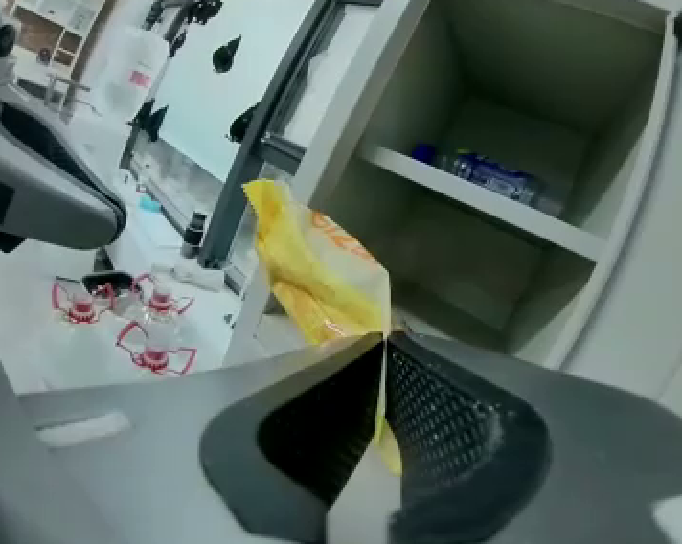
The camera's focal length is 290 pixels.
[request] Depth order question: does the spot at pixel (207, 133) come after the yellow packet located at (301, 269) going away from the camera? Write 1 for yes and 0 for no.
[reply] 1
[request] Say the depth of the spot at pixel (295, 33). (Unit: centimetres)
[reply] about 106 centimetres
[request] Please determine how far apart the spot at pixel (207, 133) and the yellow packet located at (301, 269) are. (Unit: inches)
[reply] about 70 inches
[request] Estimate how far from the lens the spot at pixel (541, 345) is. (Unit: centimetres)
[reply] about 28 centimetres
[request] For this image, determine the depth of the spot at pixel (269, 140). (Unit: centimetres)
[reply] about 120 centimetres
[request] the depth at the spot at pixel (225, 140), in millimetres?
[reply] about 1447 millimetres
